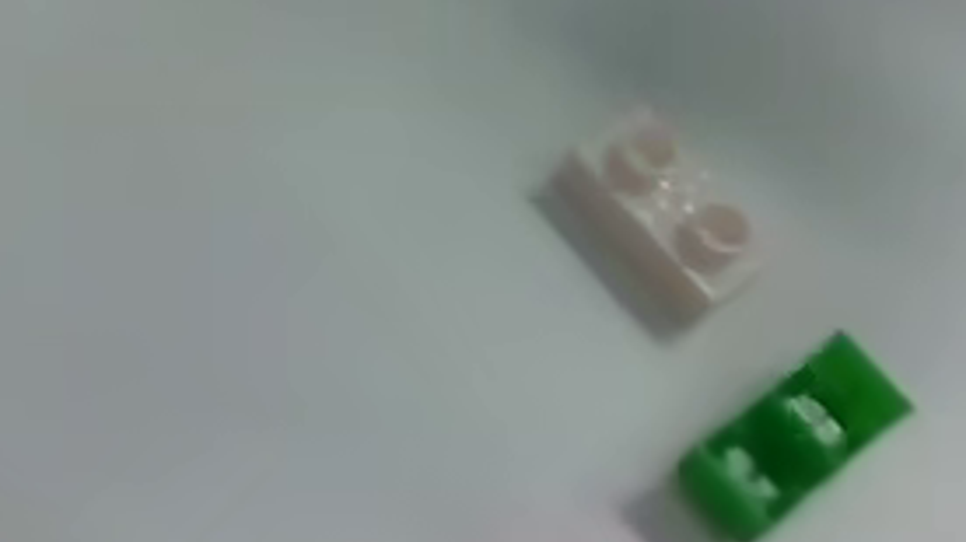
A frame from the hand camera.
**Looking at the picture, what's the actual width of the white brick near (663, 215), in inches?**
0.7 inches

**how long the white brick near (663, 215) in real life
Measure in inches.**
1.2 inches

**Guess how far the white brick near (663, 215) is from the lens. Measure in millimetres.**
318 millimetres

